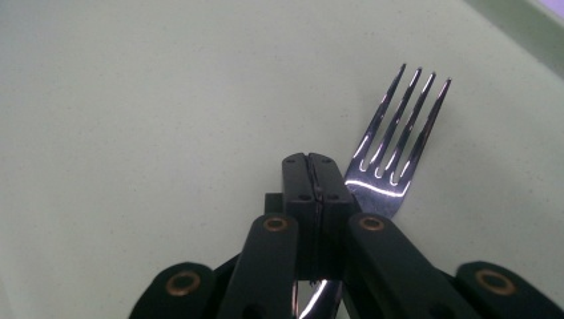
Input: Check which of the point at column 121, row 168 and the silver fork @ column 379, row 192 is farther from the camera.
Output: The point at column 121, row 168.
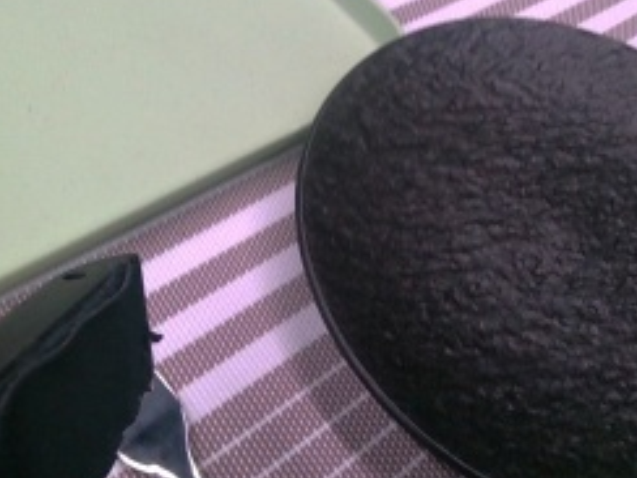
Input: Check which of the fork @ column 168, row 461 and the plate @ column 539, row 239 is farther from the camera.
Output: The plate.
